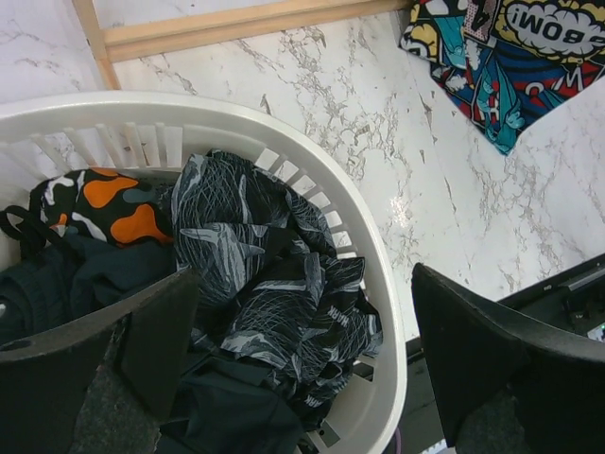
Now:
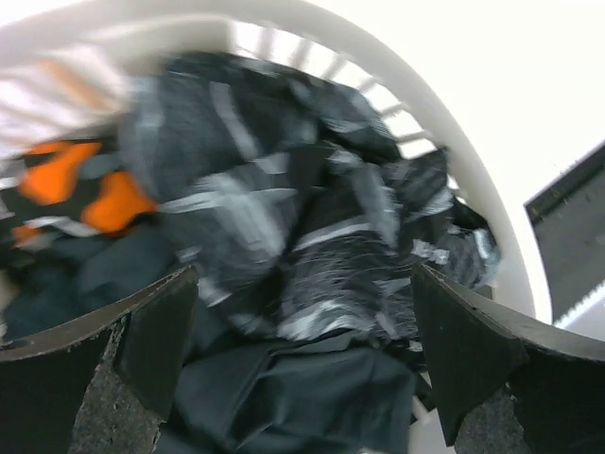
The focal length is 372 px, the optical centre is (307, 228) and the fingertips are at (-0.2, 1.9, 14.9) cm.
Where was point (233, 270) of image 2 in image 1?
[207, 289]
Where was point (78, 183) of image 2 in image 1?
[113, 201]
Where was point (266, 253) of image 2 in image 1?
[233, 286]
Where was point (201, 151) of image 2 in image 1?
[217, 208]
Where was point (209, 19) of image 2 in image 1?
[252, 142]
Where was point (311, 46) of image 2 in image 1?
[302, 176]
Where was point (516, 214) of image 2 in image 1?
[396, 312]
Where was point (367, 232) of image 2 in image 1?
[303, 292]
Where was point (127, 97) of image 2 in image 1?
[176, 163]
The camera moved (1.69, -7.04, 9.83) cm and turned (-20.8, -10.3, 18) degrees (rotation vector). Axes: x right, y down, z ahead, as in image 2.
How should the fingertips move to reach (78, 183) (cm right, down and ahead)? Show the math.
In image 1: (113, 201)
Lens distortion: small
Corrected for the turn = (113, 201) rotated by (20.8, 10.3, -18) degrees = (162, 118)
Parallax in x = 162 - 78 = 84 px
Pixels from centre = 162 - 307 = -145 px
Depth = (focal length * move right - pixels from centre * move ahead) / parallax = (372 * 1.69 - (-145) * 9.83) / 84 = (628.68 - (-1425.35)) / 84 = 2054.03 / 84 = 24.5 cm
Right of the camera: about -15.3 cm
Down from the camera: about -3.0 cm
From the fingertips = (right, down, depth) - fingertips = (-15.3, -3.0, 24.5) - (-0.2, 1.9, 14.9) = (-15.1, -4.9, 9.6) cm
Would closing now pinch that exact spot? no
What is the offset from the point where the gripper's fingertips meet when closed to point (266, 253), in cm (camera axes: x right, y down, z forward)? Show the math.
In image 1: (233, 286)
Lens distortion: small
Corrected for the turn = (233, 286) rotated by (20.8, 10.3, -18) degrees = (300, 161)
Parallax in y = 161 - 253 = -92 px
Pixels from centre = 161 - 228 = -67 px
Depth = (focal length * move down - pixels from centre * move ahead) / parallax = (372 * (-7.04) - (-67) * 9.83) / (-92) = (-2618.88 - (-658.61)) / (-92) = -1960.27 / (-92) = 21.3 cm
Right of the camera = (x - centre x) * depth / focal length = (266 - 307) * 21.3 / 372 = -2.3 cm
Down from the camera = (y - centre y) * depth / focal length = (253 - 228) * 21.3 / 372 = 1.4 cm
From the fingertips = (right, down, depth) - fingertips = (-2.3, 1.4, 21.3) - (-0.2, 1.9, 14.9) = (-2.1, -0.5, 6.4) cm
Would closing now pinch that exact spot? no
